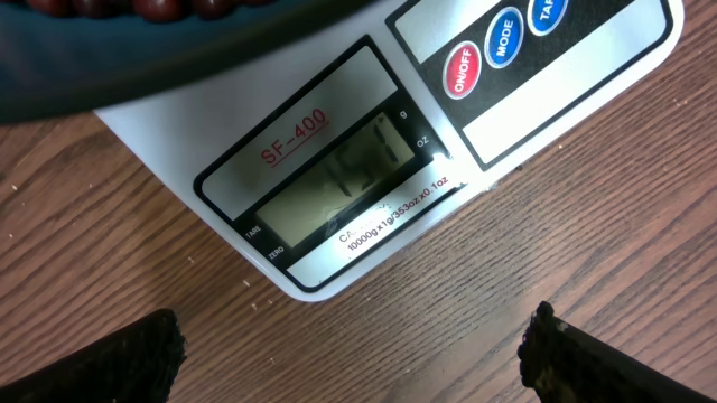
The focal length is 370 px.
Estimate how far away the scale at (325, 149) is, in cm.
11.1
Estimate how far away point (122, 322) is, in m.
0.147
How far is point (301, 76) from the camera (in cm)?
10.1
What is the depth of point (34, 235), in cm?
13.4
